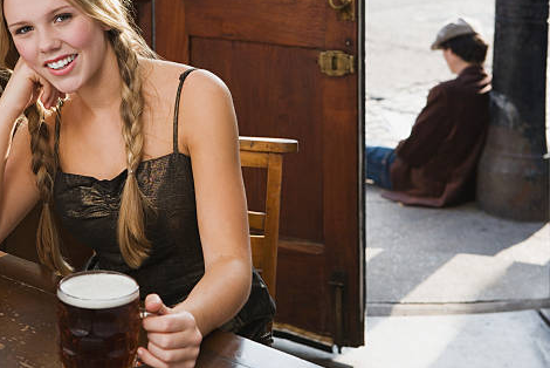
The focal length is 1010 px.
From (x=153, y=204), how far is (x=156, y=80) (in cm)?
27

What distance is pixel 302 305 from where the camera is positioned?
377cm

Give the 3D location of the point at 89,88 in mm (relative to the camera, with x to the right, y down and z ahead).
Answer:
(-390, -200, 2101)

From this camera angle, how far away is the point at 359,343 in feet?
12.2

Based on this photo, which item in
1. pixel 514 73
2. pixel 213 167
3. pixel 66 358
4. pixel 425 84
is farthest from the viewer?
pixel 425 84

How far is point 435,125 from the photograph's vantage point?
5.36 meters

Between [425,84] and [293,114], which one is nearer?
[293,114]

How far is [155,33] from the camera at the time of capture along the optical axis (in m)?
3.78

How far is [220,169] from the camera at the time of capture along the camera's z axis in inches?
78.2

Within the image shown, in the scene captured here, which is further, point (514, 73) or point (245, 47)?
point (514, 73)

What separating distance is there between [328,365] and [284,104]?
949mm

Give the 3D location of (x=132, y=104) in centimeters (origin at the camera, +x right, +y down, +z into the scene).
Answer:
(-29, -16, 208)

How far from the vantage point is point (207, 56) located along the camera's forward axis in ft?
12.2

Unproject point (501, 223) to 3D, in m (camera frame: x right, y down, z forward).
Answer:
(1.15, 0.20, 5.18)

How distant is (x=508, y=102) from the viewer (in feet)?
17.0

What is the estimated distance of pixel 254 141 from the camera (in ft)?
7.56

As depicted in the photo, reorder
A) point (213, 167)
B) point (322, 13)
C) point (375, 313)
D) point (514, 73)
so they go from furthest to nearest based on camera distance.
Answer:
point (514, 73)
point (375, 313)
point (322, 13)
point (213, 167)

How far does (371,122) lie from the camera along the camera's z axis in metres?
6.90

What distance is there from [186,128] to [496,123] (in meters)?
3.41

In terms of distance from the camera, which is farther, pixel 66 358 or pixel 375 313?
pixel 375 313

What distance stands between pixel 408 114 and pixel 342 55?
3790mm

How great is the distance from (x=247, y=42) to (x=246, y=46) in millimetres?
14

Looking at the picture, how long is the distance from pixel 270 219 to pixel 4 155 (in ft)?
2.03
